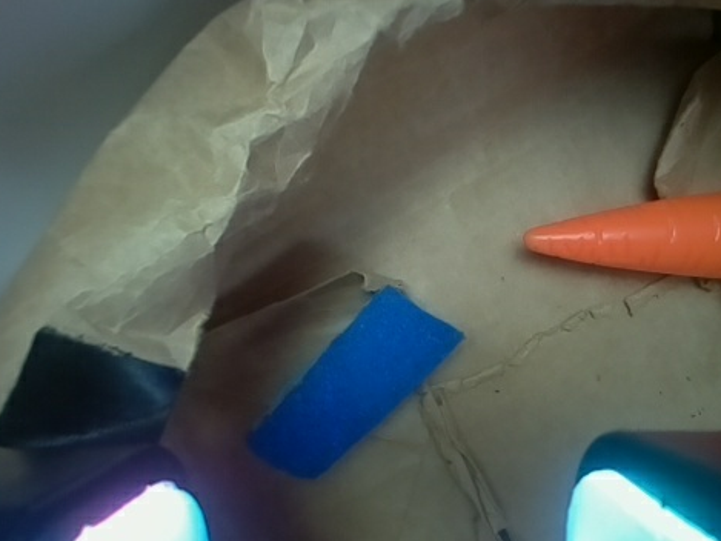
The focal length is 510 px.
How long would a straight line from the blue sponge located at x=352, y=381 to the orange carrot located at x=680, y=234 be? A rough figure will do.
around 11 centimeters

Looking at this photo, what's the depth of the crumpled brown paper bag wall located at x=259, y=97? A rough figure will do.
around 8 centimeters

Please tell me the depth of the spot at pixel x=49, y=129 as seen from the camera. A rough figure will do.
around 19 centimeters

Estimate depth: the orange carrot located at x=680, y=234. A rough figure will do.
around 15 centimeters

Camera distance of the spot at pixel x=86, y=65? A rough figure will do.
around 19 centimeters

What distance is the blue sponge located at x=352, y=381 from the camera at? A rough figure will do.
around 15 centimeters

What distance separates the crumpled brown paper bag wall located at x=259, y=97 from the spot at pixel x=667, y=79? A rough figure will do.
around 16 centimeters

Depth to the spot at pixel x=165, y=211, please. A rough figure will do.
around 8 centimeters

